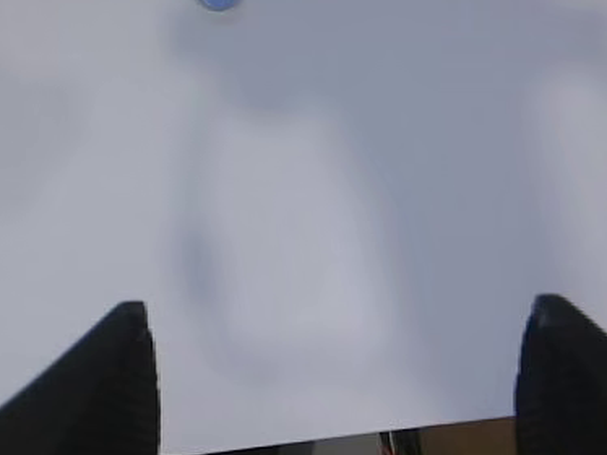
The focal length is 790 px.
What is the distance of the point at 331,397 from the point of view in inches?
12.91

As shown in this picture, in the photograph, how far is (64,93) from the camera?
0.323 metres

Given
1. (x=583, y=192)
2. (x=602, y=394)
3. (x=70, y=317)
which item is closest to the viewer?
(x=602, y=394)

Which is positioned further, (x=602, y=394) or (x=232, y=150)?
(x=232, y=150)

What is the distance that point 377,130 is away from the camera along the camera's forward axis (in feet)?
1.020

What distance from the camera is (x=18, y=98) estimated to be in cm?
32.5

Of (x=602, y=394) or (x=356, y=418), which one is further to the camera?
(x=356, y=418)

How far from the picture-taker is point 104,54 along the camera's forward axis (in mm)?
319

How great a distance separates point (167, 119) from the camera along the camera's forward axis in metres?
0.319

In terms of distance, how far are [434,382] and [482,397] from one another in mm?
20

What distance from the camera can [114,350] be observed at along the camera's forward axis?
4.07 inches

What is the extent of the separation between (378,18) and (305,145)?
0.058 meters

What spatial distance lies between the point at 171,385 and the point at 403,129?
140 millimetres

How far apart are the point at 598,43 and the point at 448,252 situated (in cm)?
9.9

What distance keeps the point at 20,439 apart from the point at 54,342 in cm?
26.4

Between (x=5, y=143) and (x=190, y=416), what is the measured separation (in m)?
0.133

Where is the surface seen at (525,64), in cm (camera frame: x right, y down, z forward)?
(8.6, -6.3, 30.1)

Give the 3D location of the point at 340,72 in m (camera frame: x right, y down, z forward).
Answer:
(0.014, -0.061, 0.309)

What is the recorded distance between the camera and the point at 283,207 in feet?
1.048

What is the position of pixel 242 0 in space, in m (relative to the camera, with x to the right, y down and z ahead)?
(-0.024, -0.089, 0.310)

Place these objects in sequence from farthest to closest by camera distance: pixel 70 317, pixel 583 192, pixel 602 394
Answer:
pixel 70 317, pixel 583 192, pixel 602 394

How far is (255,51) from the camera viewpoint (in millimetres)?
312
